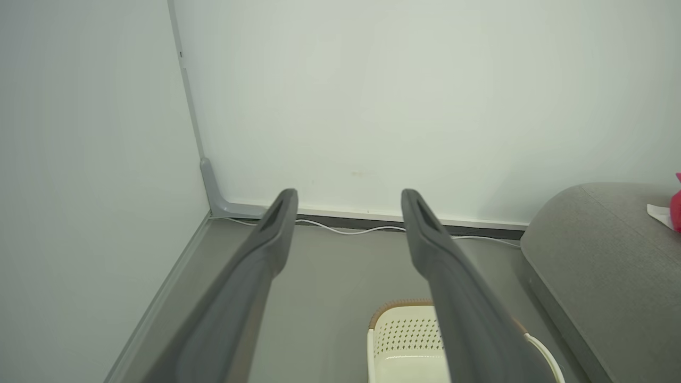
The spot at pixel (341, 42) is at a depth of 20.5 in.
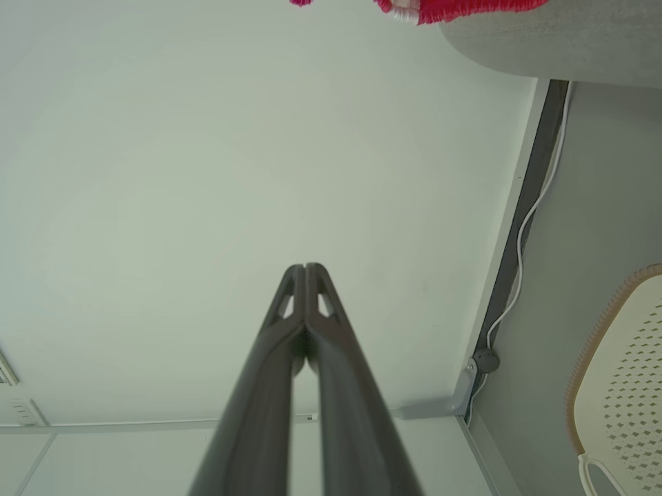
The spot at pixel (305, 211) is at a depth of 25.5 in.
